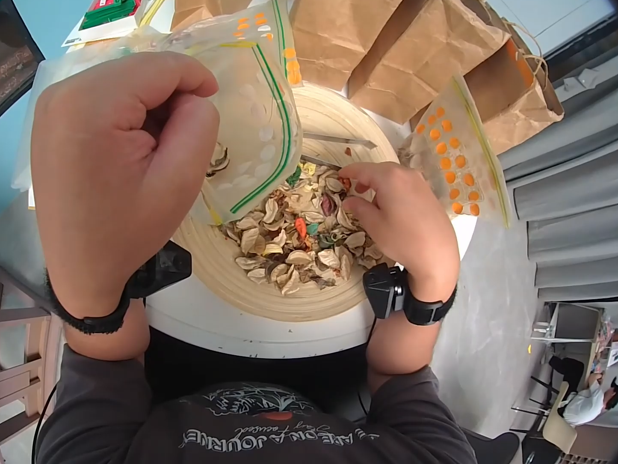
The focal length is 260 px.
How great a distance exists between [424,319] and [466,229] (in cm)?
29.3

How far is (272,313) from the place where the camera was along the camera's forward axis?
0.854 ft

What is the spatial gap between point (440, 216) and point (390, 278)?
0.075 metres

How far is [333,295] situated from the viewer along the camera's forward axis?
291mm

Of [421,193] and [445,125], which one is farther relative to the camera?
[445,125]

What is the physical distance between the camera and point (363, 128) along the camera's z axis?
0.336 m

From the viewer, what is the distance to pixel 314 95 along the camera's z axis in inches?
12.62

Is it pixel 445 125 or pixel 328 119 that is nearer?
pixel 445 125

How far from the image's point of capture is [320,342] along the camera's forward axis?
320 mm

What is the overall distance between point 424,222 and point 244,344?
0.239 metres

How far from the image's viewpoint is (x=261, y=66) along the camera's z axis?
0.174 metres

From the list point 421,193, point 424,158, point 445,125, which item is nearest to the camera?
point 421,193

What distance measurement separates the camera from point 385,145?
337mm

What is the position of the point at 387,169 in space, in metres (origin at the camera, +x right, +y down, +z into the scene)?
(0.071, -0.055, 0.223)

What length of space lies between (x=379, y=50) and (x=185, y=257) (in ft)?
1.116

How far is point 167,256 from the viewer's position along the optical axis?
15.0 cm

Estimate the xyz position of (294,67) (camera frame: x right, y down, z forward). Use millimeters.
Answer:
(-11, -176, 242)

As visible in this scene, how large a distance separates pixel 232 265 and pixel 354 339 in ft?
0.642

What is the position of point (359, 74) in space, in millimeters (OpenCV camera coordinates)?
(84, -239, 346)

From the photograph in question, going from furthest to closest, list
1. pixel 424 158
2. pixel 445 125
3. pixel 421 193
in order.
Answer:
1. pixel 424 158
2. pixel 445 125
3. pixel 421 193

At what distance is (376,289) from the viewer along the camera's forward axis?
24.4 cm

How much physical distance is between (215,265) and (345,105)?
265 millimetres
